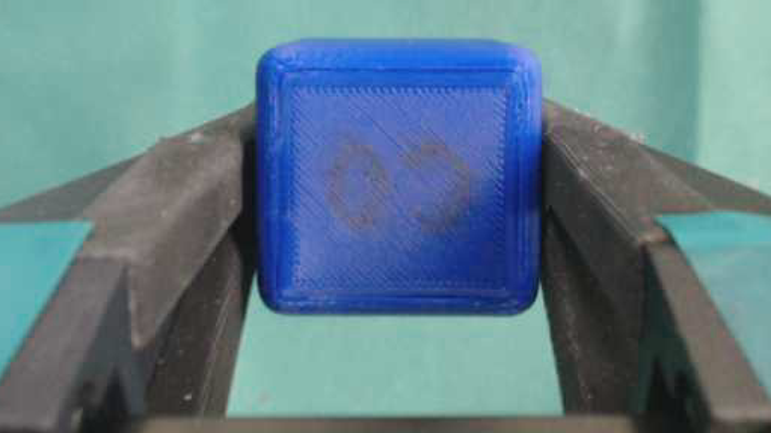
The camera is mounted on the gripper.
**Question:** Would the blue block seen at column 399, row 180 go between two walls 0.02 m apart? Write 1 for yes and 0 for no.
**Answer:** 0

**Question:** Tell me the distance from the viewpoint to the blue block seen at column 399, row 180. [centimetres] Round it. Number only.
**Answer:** 13

